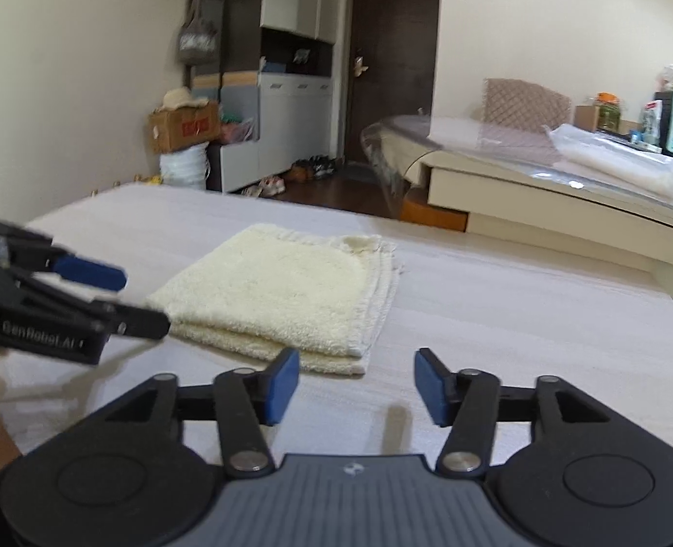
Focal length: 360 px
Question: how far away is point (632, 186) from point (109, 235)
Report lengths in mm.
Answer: 594 millimetres

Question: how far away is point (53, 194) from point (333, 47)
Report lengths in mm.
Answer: 2801 millimetres

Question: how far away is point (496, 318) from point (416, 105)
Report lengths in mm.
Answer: 3322 millimetres

